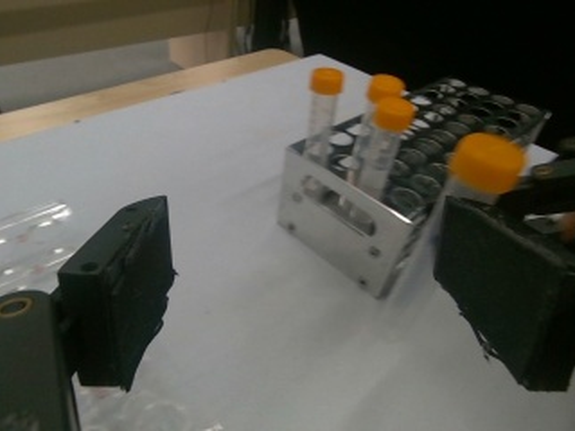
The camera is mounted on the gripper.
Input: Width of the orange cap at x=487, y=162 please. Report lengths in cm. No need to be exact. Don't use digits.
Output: Two centimetres.
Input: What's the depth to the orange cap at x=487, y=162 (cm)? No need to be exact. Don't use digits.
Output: Twelve centimetres.
